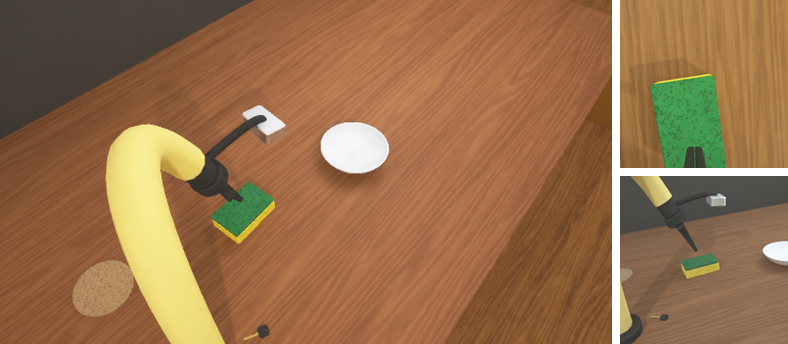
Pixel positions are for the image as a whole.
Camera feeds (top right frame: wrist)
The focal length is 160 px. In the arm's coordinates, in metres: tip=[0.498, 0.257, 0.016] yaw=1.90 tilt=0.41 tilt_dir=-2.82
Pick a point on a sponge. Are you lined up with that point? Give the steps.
Sponge: at (688, 120)
Going straight down, the gripper lands at: (694, 131)
Error right in the image ≈ -0.005 m
Error up in the image ≈ 0.013 m
Image right, in the arm's axes = (cos(yaw), sin(yaw)) = (cos(1.90), sin(1.90)) = (-0.323, 0.946)
Image up, in the arm's axes = (-sin(yaw), cos(yaw)) = (-0.946, -0.323)
Move = error right × image right + error up × image up = -0.005 × (-0.323, 0.946) + 0.013 × (-0.946, -0.323) = (-0.011, -0.009) m
Goal = tip + move = (0.498, 0.257) + (-0.011, -0.009) = (0.487, 0.248) m
Distance to move = √((-0.011)² + (-0.009)²) = 0.014 m
Lined up (within 0.02 m)? 0.014 < 0.02, so yes
